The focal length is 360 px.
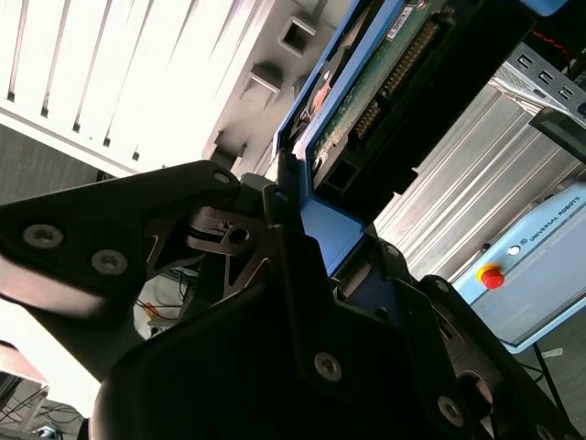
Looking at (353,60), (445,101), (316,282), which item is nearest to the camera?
(316,282)

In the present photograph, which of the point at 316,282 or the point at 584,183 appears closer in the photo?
the point at 316,282

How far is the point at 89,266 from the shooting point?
67 mm

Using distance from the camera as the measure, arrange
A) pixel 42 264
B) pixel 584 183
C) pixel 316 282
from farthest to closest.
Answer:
pixel 584 183, pixel 316 282, pixel 42 264

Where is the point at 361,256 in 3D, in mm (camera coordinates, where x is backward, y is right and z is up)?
(-131, 25, -14)

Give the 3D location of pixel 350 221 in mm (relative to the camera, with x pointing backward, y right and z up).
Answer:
(-128, 20, -1)

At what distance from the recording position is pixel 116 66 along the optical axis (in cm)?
42.1

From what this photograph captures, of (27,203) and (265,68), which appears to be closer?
(27,203)

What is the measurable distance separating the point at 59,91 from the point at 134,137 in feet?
0.32

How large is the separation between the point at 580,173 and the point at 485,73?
509 mm

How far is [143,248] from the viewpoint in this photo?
76mm

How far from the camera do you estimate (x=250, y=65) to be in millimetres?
414

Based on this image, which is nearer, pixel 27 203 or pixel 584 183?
pixel 27 203

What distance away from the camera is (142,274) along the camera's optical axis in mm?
71

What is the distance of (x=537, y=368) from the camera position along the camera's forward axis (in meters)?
1.79

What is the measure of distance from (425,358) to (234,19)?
0.41m

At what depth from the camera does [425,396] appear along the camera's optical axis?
0.07m

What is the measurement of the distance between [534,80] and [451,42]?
0.22m

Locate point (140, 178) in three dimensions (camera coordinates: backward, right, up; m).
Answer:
(-0.092, -0.039, 0.010)

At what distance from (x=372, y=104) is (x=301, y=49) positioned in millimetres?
307

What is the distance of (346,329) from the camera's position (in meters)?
0.08

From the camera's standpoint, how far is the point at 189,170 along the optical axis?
104 mm
